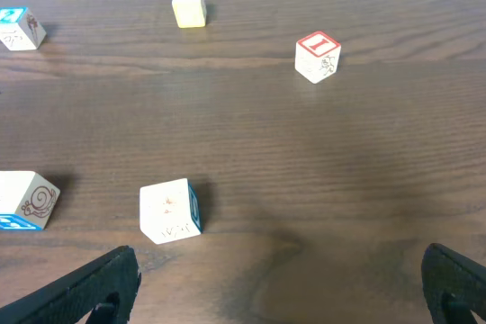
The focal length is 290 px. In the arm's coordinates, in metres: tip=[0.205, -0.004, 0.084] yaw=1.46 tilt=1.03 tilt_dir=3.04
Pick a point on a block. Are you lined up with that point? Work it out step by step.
Block: at (24, 194)
Going straight down, the gripper lands at: (278, 309)
Gap right in the image ≈ -0.160 m
Gap up in the image ≈ 0.060 m
Image right, in the arm's axes = (cos(yaw), sin(yaw)) = (cos(1.46), sin(1.46)) = (0.111, 0.994)
Image up, in the arm's axes = (-sin(yaw), cos(yaw)) = (-0.994, 0.111)
Move = gap right × image right + gap up × image up = -0.160 × (0.111, 0.994) + 0.060 × (-0.994, 0.111) = (-0.077, -0.152) m
Target = tip + move = (0.205, -0.004) + (-0.077, -0.152) = (0.128, -0.156) m
Length of the move = √((-0.077)² + (-0.152)²) = 0.170 m
Lined up (within 0.02 m)? 0.170 ≥ 0.02, so no
